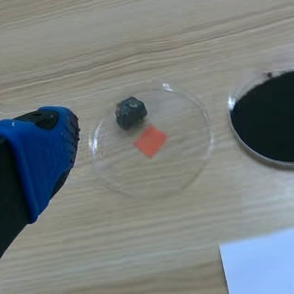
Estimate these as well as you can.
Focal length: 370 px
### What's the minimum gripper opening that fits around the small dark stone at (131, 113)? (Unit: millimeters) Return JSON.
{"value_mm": 26}

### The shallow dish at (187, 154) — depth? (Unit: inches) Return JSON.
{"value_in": 10.7}

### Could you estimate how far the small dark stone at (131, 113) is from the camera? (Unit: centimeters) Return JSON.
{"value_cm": 28.0}

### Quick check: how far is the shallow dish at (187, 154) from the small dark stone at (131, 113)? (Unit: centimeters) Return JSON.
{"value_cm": 5.3}

